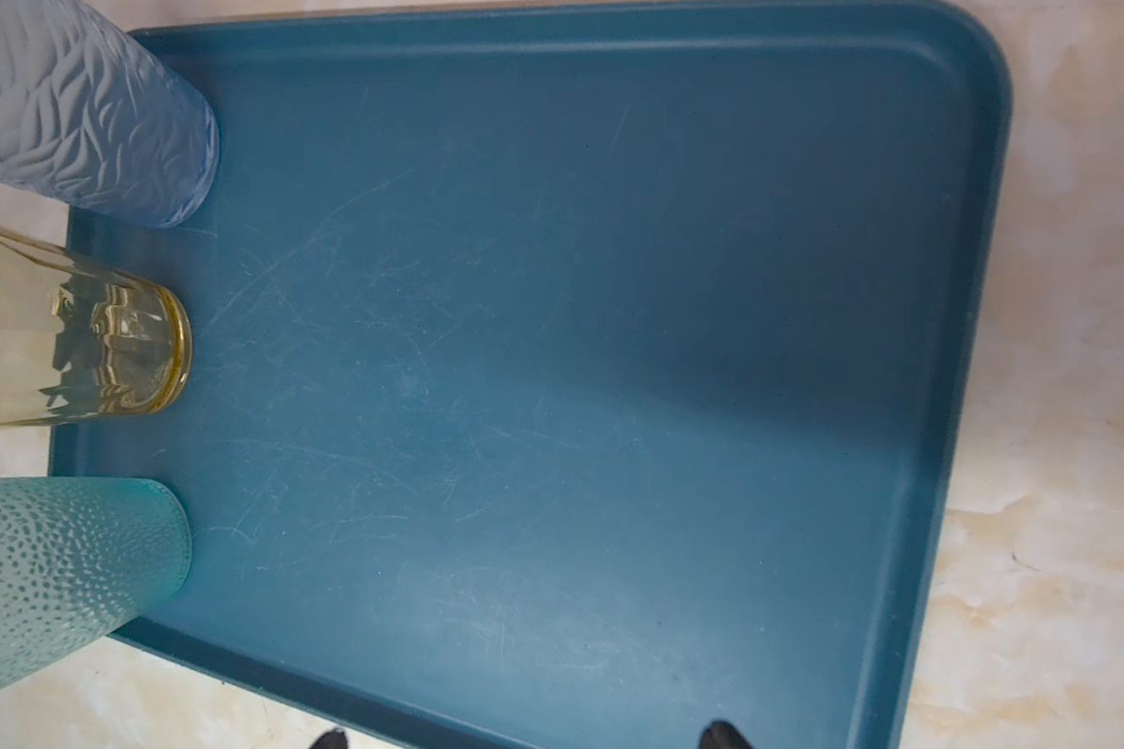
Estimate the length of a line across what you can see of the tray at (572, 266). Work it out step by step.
True span ≈ 30.5 cm
Edge pixels: (192, 321), (952, 445)
Span in the image = √((952 − 192)² + (445 − 321)²) = 770 px
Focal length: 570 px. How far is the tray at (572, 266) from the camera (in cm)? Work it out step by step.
Distance = focal length × true span / span in the image = 570 × 30.5 / 770 = 22.6 cm
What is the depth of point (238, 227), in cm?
25.8
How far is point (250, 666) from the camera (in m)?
0.260
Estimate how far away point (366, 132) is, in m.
0.238
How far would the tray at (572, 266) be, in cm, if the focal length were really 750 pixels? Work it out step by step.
Distance = focal length × true span / span in the image = 750 × 30.5 / 770 = 29.7 cm
